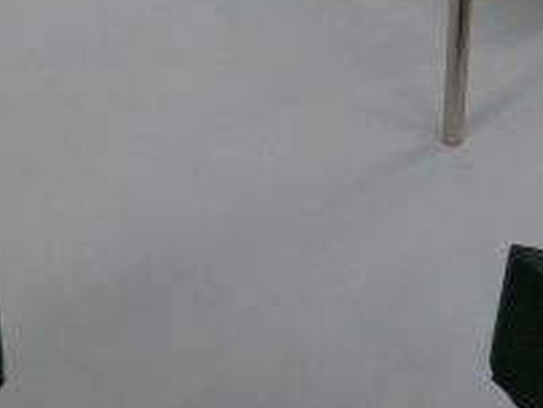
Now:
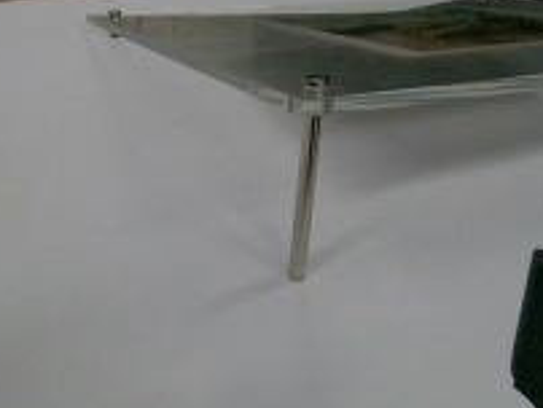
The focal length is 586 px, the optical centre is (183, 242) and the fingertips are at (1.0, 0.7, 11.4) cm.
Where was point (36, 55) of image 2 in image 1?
out of view
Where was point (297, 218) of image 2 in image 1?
[449, 73]
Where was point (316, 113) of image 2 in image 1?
out of view
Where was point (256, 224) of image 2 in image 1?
[399, 89]
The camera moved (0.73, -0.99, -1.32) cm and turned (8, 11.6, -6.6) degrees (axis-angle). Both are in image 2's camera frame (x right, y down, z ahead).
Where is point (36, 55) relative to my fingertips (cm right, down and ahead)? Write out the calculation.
In image 1: out of view, so can't triangulate
Estimated depth ≈ 33.0 cm
Right of the camera = (x - centre x) × depth / focal length = (36 - 183) × 33.0 / 586 = -8.3 cm
Down from the camera = (y - centre y) × depth / focal length = (55 - 242) × 33.0 / 586 = -10.5 cm
From the fingertips = (right, down, depth) - fingertips = (-8.3, -10.5, 33.0) - (1.0, 0.7, 11.4) = (-9.3, -11.2, 21.6) cm
Would the fingertips close on that exact spot? no
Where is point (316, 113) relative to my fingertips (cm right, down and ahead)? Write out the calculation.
In image 1: out of view, so can't triangulate
Estimated depth ≈ 17.4 cm
Right of the camera = (x - centre x) × depth / focal length = (316 - 183) × 17.4 / 586 = 3.9 cm
Down from the camera = (y - centre y) × depth / focal length = (113 - 242) × 17.4 / 586 = -3.8 cm
From the fingertips = (right, down, depth) - fingertips = (3.9, -3.8, 17.4) - (1.0, 0.7, 11.4) = (2.9, -4.5, 6.0) cm
Would the fingertips close on that exact spot? no
